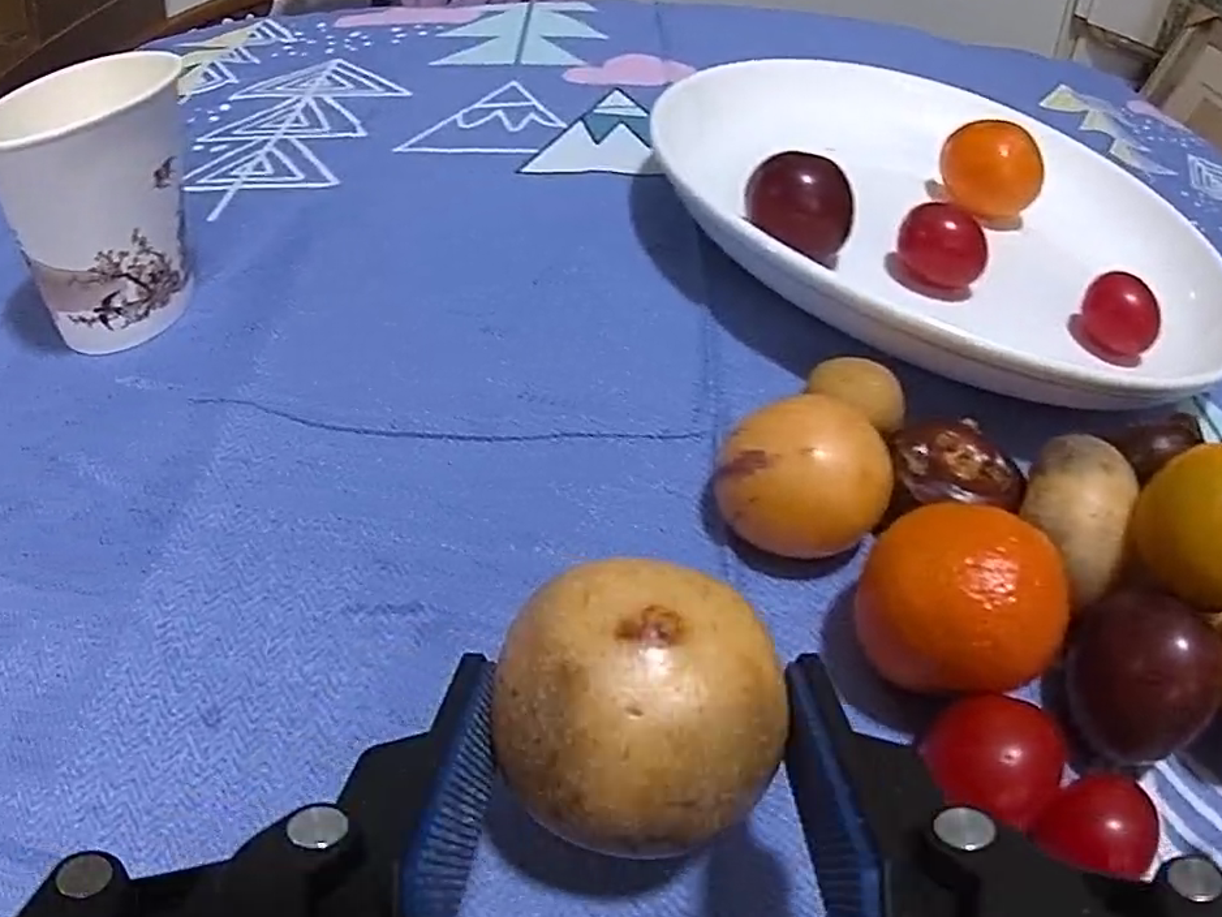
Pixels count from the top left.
- How wide does the hand have to open to take the tan round fruit at [639, 700] (cm)? Roughly is fine. Spell it out.
- Four centimetres
- So which is further, the white plate at [718, 123] or the paper cup at [81, 153]?
- The white plate
- Kindly provide the distance between the paper cup at [81, 153] and the tan round fruit at [639, 700]. I need it in cm. Roughly is fine. Spell it out.
- Twenty centimetres
